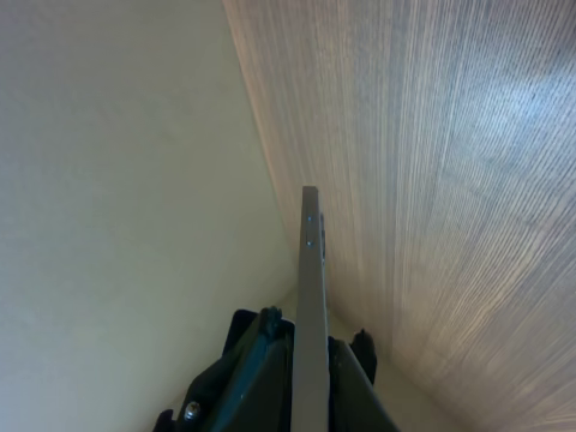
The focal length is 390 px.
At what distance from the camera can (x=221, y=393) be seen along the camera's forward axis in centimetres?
16.6

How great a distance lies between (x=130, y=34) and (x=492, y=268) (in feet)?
1.344

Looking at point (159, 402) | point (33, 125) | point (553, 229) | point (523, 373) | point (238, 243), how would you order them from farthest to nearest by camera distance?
point (159, 402) → point (238, 243) → point (523, 373) → point (33, 125) → point (553, 229)

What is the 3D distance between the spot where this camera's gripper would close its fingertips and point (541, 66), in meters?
0.216

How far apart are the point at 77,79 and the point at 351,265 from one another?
0.459m

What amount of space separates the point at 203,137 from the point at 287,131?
10.8 centimetres

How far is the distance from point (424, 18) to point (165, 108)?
301 millimetres

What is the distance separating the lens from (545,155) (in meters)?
0.243

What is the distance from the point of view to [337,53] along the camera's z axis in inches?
13.17

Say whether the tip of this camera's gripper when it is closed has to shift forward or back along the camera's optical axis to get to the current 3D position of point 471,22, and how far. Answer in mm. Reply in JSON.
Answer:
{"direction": "forward", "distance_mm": 131}

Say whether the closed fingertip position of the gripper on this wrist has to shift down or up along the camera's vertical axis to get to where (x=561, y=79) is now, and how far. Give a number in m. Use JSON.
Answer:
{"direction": "up", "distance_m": 0.111}

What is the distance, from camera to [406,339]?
670mm

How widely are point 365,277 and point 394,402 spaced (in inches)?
12.90

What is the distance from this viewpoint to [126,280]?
0.555 meters

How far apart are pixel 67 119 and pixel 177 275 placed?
1.010 feet

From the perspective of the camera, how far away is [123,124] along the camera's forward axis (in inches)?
16.56

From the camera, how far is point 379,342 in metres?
0.803

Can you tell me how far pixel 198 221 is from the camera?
591 mm

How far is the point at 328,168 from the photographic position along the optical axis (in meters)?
0.484

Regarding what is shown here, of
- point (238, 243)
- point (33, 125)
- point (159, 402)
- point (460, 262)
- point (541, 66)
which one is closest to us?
point (541, 66)

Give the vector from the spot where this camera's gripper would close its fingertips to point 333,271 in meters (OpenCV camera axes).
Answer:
(0.080, 0.071, 0.638)

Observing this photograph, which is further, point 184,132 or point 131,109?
point 184,132

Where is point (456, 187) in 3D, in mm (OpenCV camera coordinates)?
(146, -25, 329)

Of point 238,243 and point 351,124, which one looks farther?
point 238,243

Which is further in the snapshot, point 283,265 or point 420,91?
point 283,265

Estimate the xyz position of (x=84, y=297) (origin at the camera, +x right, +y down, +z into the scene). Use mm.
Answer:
(-262, 105, 517)

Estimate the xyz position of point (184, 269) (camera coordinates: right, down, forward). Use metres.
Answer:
(-0.164, 0.085, 0.631)
